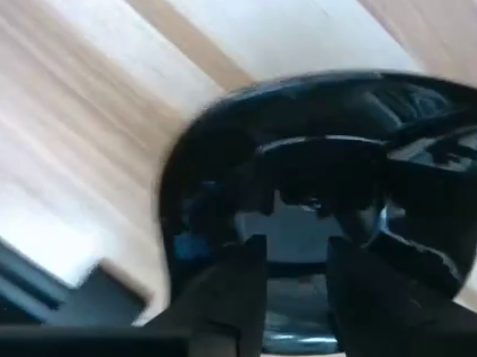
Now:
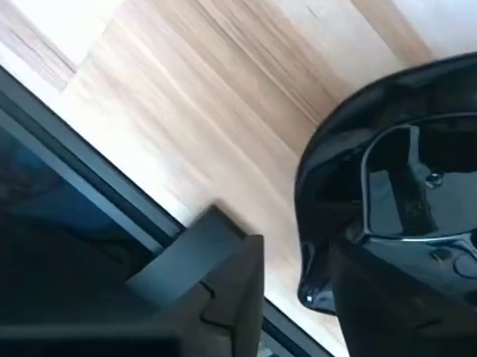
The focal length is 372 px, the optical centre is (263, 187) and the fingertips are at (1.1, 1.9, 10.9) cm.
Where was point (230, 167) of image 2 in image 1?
[109, 226]
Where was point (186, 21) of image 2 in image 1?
[39, 87]
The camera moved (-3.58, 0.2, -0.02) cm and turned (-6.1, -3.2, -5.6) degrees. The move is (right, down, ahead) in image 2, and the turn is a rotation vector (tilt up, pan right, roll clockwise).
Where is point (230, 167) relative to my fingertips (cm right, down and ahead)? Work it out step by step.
Match in image 1: (109, 226)
Lens distortion: small
With the camera's turn undone = (109, 226) rotated by (6.1, 3.2, 5.6) degrees = (132, 172)
Shift in x = 132 - 230 = -98 px
Pixels from centre = 132 - 263 = -131 px
Depth = (focal length × move right - pixels from centre × move ahead) / shift = (372 × (-3.58) - (-131) × (-0.02)) / (-98) = (-1331.76 - 2.62) / (-98) = -1334.38 / (-98) = 13.6 cm
Right of the camera = (x - centre x) × depth / focal length = (230 - 263) × 13.6 / 372 = -1.2 cm
Down from the camera = (y - centre y) × depth / focal length = (167 - 187) × 13.6 / 372 = -0.7 cm
From the fingertips = (right, down, depth) - fingertips = (-1.2, -0.7, 13.6) - (1.1, 1.9, 10.9) = (-2.3, -2.6, 2.7) cm
If I closed now, would that point be between the fingertips? no
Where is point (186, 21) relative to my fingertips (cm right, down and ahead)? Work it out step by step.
Match in image 1: (39, 87)
Lens distortion: small
With the camera's turn undone = (39, 87) rotated by (6.1, 3.2, 5.6) degrees = (71, 26)
Shift in x = 71 - 186 = -115 px
Pixels from centre = 71 - 263 = -192 px
Depth = (focal length × move right - pixels from centre × move ahead) / shift = (372 × (-3.58) - (-192) × (-0.02)) / (-115) = (-1331.76 - 3.84) / (-115) = -1335.6 / (-115) = 11.6 cm
Right of the camera = (x - centre x) × depth / focal length = (186 - 263) × 11.6 / 372 = -2.4 cm
Down from the camera = (y - centre y) × depth / focal length = (21 - 187) × 11.6 / 372 = -5.2 cm
From the fingertips = (right, down, depth) - fingertips = (-2.4, -5.2, 11.6) - (1.1, 1.9, 10.9) = (-3.5, -7.1, 0.7) cm
If I closed now, would that point be between the fingertips? no
